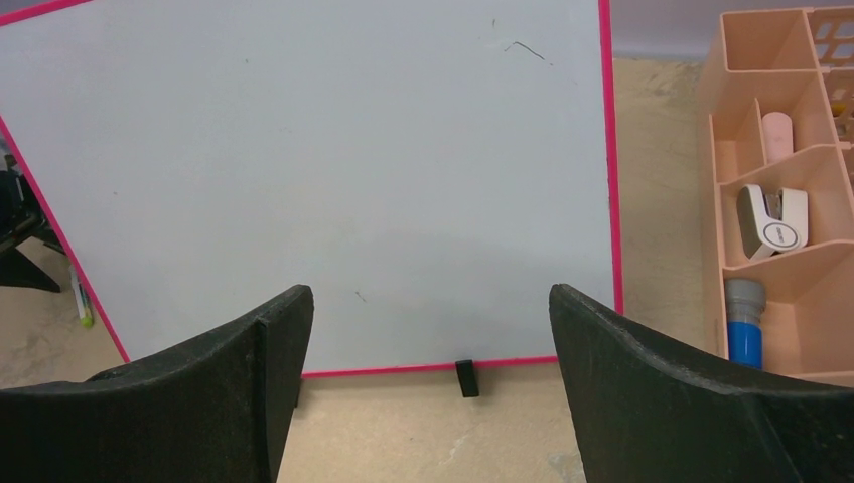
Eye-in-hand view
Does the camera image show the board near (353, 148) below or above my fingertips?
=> Above
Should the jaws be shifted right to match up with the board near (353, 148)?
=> No
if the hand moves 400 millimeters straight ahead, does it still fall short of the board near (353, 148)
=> No
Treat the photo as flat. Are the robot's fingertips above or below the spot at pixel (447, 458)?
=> Above
